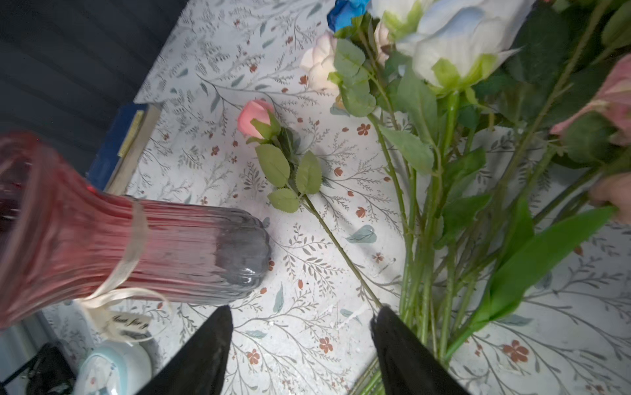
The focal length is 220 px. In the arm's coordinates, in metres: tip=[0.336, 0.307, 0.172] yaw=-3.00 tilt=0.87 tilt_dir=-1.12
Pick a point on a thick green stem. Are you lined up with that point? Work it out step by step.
Thick green stem: at (349, 262)
Spot straight below the gripper: (352, 294)
Error right in the picture: about -0.001 m
Error up in the picture: about 0.030 m
Picture right, in the arm's axes = (cos(yaw), sin(yaw)) = (cos(-3.00), sin(-3.00)) = (-0.990, -0.141)
Picture up, in the arm's axes = (-sin(yaw), cos(yaw)) = (0.141, -0.990)
Move = error right * picture right + error up * picture up = -0.001 * (-0.990, -0.141) + 0.030 * (0.141, -0.990) = (0.005, -0.030) m
Goal = tip + move = (0.336, 0.307) + (0.005, -0.030) = (0.341, 0.277) m
Distance to move = sqrt(0.005^2 + (-0.030)^2) = 0.030 m
Lined up (within 0.02 m)? 0.030 >= 0.02, so no
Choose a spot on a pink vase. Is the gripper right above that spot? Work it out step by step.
Pink vase: at (64, 224)
Spot straight below the gripper: (352, 294)
Error right in the picture: about -0.113 m
Error up in the picture: about 0.039 m
Picture right, in the arm's axes = (cos(yaw), sin(yaw)) = (cos(-3.00), sin(-3.00)) = (-0.990, -0.141)
Picture up, in the arm's axes = (-sin(yaw), cos(yaw)) = (0.141, -0.990)
Move = error right * picture right + error up * picture up = -0.113 * (-0.990, -0.141) + 0.039 * (0.141, -0.990) = (0.117, -0.023) m
Goal = tip + move = (0.336, 0.307) + (0.117, -0.023) = (0.453, 0.284) m
Distance to move = sqrt(0.117^2 + (-0.023)^2) = 0.119 m
Lined up (within 0.02 m)? 0.119 >= 0.02, so no
